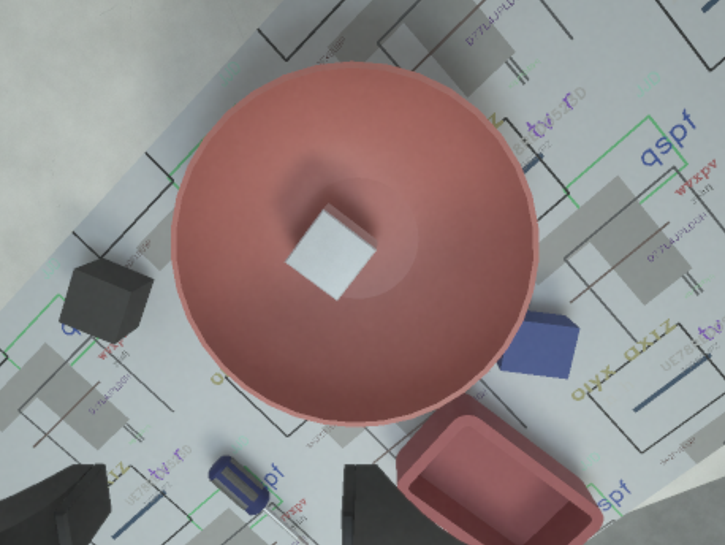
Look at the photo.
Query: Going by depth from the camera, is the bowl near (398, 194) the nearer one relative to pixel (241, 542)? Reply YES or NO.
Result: YES
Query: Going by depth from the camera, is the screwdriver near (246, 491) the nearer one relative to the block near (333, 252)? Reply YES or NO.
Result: NO
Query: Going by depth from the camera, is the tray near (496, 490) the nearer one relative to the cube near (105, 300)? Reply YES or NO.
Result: NO
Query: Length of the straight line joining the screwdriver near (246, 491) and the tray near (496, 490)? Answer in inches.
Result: roughly 7.1 in
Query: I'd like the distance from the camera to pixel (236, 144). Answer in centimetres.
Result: roughly 32.0 cm
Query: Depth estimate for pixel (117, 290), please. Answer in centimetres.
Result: roughly 34.9 cm
